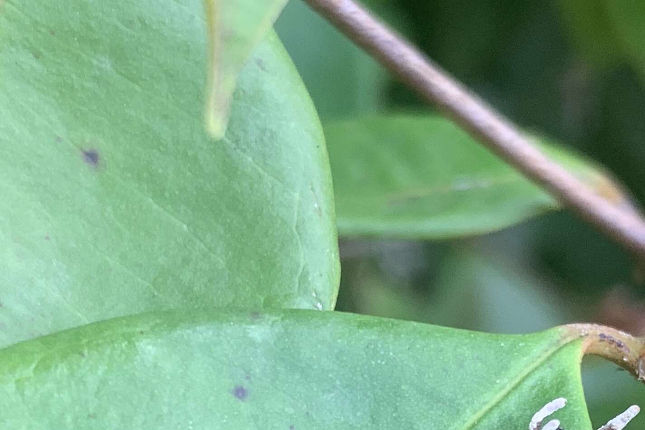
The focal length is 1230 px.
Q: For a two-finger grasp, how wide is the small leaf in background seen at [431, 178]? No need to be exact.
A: 0.01 meters
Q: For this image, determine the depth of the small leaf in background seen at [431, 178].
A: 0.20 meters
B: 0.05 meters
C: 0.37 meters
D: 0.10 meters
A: D
